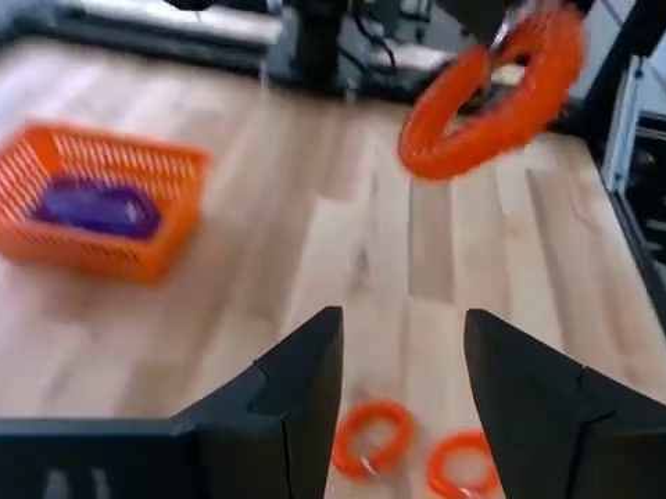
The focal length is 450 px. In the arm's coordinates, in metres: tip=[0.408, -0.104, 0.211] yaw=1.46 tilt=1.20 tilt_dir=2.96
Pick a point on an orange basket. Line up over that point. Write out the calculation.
Orange basket: pixel (79, 208)
Spot straight below the gripper: below the picture
Offset right in the picture ≈ -0.205 m
Offset up in the picture ≈ 0.198 m
Picture right, in the arm's axes = (cos(yaw), sin(yaw)) = (cos(1.46), sin(1.46)) = (0.111, 0.994)
Picture up, in the arm's axes = (-sin(yaw), cos(yaw)) = (-0.994, 0.111)
Move = offset right × picture right + offset up × picture up = -0.205 × (0.111, 0.994) + 0.198 × (-0.994, 0.111) = (-0.220, -0.182) m
New position = tip + move = (0.408, -0.104) + (-0.220, -0.182) = (0.188, -0.286) m
Distance to move = √((-0.220)² + (-0.182)²) = 0.286 m
Lined up already (within 0.02 m)? 0.286 ≥ 0.02, so no
